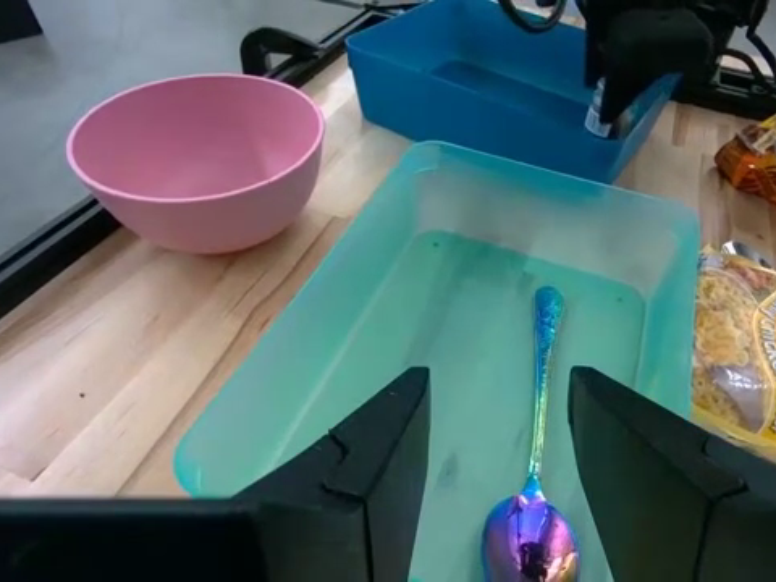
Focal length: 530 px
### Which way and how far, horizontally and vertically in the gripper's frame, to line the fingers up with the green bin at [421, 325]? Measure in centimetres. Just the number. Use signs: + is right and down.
-3.2, 7.3

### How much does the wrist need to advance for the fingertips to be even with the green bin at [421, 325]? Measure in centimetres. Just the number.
20.3

